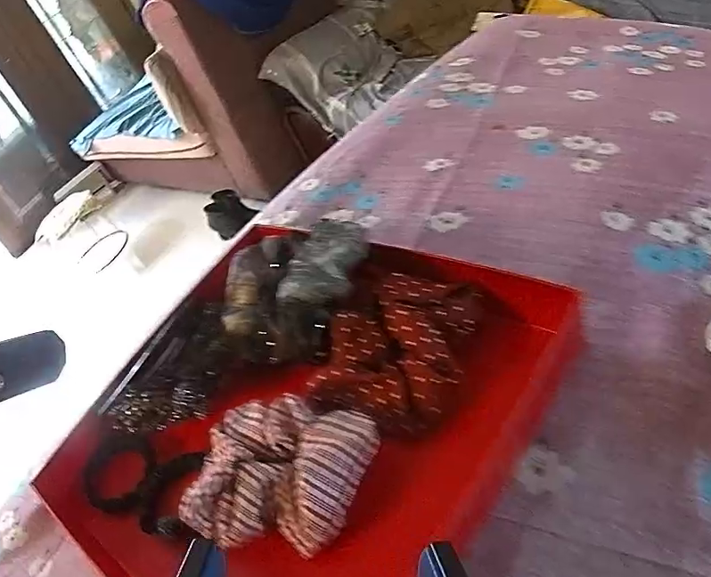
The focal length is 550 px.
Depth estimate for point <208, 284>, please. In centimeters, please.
Close to 36.4 centimeters.
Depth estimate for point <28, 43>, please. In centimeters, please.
Close to 278.9 centimeters.
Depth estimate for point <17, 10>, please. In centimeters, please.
Close to 265.5 centimeters.
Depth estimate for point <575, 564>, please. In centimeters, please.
Close to 18.8 centimeters.
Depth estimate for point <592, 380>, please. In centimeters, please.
Close to 24.9 centimeters.
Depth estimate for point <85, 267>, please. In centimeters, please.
Close to 243.0 centimeters.
